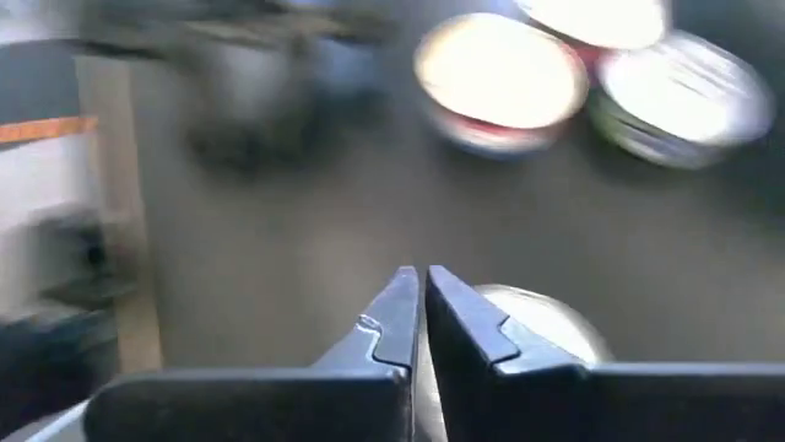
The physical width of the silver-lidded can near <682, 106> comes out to 8.7 cm.
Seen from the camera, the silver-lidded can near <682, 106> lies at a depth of 24.9 cm.
